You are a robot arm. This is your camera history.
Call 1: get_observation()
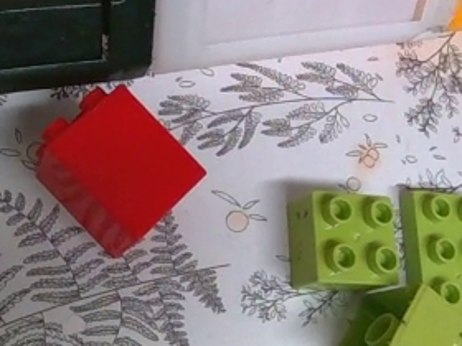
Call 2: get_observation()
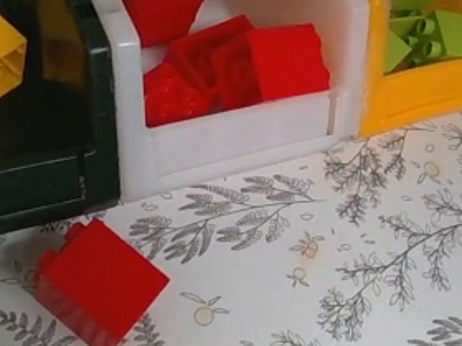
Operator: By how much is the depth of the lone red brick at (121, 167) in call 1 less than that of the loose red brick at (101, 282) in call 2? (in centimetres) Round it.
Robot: 5
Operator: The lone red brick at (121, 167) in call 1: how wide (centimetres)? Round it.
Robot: 4
